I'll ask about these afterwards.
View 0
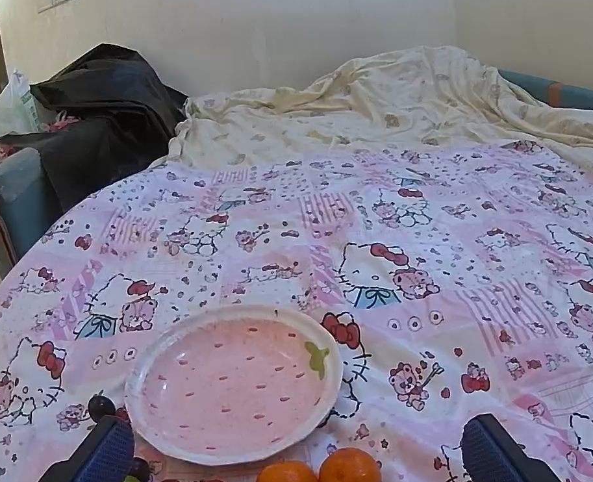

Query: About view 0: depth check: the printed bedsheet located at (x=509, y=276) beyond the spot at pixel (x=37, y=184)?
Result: no
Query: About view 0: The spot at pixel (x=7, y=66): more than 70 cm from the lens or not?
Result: yes
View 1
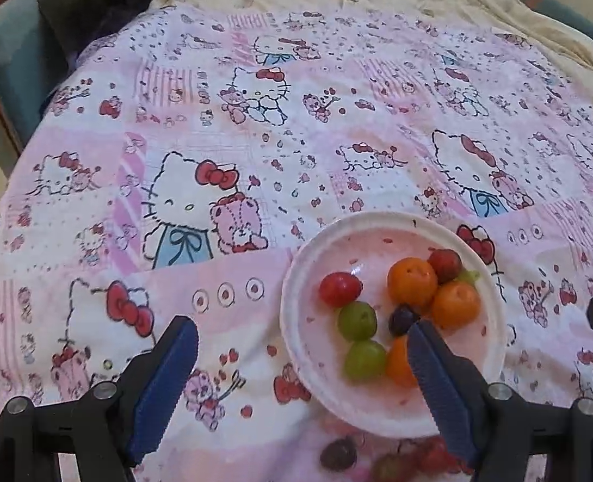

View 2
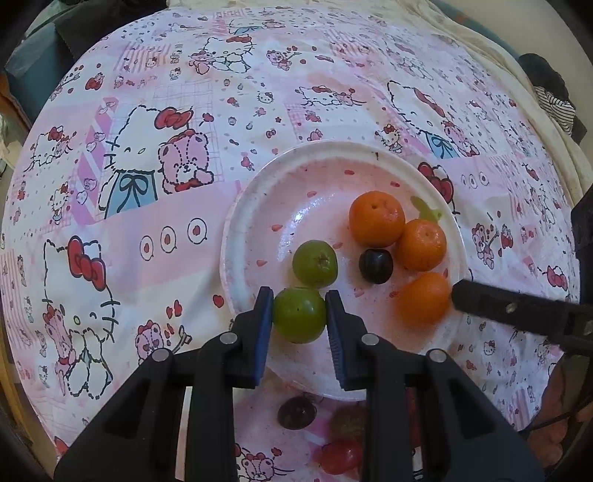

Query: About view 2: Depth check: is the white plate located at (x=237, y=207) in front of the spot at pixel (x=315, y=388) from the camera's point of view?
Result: no
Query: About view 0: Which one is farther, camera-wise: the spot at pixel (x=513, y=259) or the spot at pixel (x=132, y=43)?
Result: I'd go with the spot at pixel (x=132, y=43).
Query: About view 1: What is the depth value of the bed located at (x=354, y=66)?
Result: Roughly 46.5 cm from the viewpoint.
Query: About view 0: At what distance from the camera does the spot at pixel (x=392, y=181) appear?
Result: Somewhere near 71.8 cm.
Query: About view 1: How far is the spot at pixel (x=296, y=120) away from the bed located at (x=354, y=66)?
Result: Approximately 17.2 cm.
